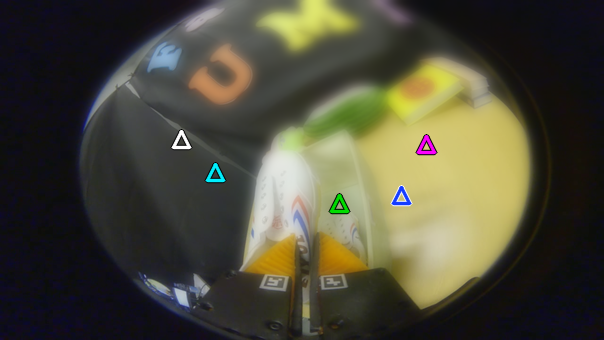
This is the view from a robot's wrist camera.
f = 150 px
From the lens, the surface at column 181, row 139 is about 66 cm away.
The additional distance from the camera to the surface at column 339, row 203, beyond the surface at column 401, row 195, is 7 cm.
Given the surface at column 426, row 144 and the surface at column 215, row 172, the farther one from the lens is the surface at column 215, row 172.
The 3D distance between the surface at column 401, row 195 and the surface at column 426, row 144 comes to 17 cm.
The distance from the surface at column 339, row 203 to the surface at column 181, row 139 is 93 cm.
